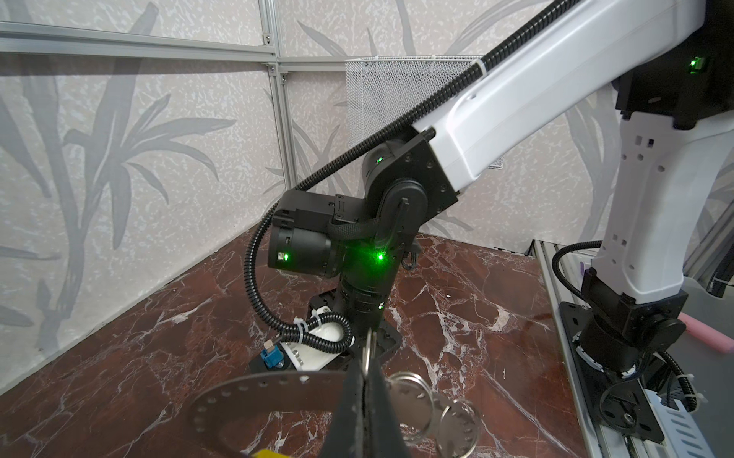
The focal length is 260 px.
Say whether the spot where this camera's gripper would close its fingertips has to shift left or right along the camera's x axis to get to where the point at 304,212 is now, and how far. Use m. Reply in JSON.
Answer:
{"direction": "left", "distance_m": 0.051}

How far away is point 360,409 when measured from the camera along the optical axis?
2.75 inches

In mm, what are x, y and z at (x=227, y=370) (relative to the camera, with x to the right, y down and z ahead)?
(-200, 192, 371)

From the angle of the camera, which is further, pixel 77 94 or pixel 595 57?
pixel 77 94

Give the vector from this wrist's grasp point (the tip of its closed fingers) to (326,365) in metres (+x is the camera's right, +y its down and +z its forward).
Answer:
(-0.041, 0.084, 0.176)

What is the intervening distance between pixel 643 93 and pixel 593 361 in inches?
13.12

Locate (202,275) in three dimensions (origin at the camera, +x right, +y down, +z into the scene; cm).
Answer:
(-34.2, 9.3, 53.6)

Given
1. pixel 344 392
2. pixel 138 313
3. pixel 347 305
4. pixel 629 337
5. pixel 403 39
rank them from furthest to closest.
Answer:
pixel 403 39 > pixel 138 313 > pixel 629 337 > pixel 347 305 > pixel 344 392

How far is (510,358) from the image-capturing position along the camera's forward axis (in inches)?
15.38

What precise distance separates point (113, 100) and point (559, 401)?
0.80m

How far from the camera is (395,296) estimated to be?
494mm

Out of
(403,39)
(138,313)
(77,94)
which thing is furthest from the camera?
(403,39)

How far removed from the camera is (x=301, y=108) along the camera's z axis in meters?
0.75

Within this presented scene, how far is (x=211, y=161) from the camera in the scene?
60.7 centimetres

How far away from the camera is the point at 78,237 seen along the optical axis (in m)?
0.41

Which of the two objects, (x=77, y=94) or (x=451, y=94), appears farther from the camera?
(x=77, y=94)

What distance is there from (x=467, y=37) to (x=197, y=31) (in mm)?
553

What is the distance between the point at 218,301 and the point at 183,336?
0.08 meters

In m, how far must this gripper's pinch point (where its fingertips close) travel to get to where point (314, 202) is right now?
0.16

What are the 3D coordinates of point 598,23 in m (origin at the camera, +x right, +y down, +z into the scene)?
(0.155, -0.128, 0.171)

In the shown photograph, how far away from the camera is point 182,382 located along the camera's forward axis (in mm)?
356

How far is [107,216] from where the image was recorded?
445 millimetres

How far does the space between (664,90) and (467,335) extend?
0.35 metres

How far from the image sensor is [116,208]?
0.45 m

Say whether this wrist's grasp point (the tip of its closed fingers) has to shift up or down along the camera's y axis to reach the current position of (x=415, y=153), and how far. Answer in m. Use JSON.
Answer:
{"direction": "up", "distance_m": 0.103}

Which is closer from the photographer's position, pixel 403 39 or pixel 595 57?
pixel 595 57

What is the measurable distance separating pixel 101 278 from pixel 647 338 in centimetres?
81.5
